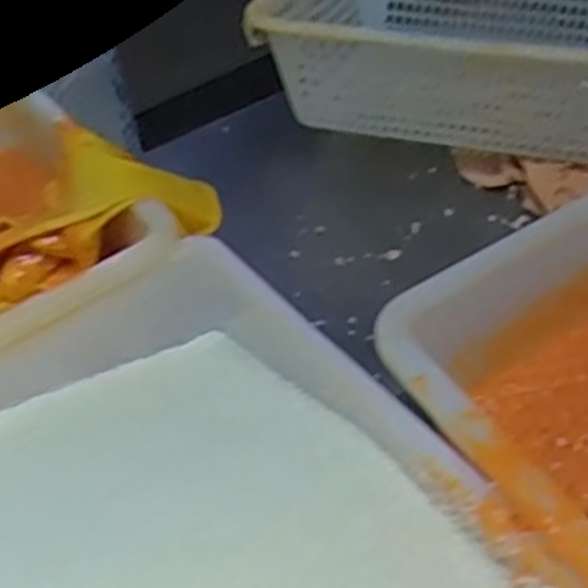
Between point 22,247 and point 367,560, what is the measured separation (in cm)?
42.6

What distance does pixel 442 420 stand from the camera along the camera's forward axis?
53.2 centimetres

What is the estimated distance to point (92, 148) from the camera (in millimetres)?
789

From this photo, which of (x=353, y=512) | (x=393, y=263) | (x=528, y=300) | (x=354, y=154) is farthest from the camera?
(x=354, y=154)

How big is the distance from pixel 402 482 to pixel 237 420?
13.0cm

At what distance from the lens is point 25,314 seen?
0.678 m

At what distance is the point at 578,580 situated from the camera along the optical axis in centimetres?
45.0

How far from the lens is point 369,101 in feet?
3.035

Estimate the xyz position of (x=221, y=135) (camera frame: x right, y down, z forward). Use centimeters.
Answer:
(-8.5, -18.8, 108.4)

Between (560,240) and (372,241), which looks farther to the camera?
(372,241)

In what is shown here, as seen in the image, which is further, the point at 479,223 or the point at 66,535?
the point at 479,223

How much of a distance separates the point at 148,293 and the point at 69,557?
22.8cm

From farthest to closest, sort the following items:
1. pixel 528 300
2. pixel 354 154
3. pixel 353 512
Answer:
pixel 354 154, pixel 528 300, pixel 353 512

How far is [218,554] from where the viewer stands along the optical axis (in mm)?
507

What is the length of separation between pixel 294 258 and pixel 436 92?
214mm

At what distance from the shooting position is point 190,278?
711mm

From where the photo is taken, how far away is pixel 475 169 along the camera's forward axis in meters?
0.943

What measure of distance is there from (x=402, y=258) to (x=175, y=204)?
0.229m

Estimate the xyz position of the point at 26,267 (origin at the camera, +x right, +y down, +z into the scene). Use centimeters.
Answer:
(-22.6, -2.2, 77.8)

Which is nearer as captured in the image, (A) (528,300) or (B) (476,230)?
(A) (528,300)

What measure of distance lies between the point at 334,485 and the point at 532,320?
0.219 meters

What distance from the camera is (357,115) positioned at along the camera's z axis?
0.941 m

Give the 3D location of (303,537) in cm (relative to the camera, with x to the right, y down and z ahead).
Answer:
(0.5, 14.2, 51.5)
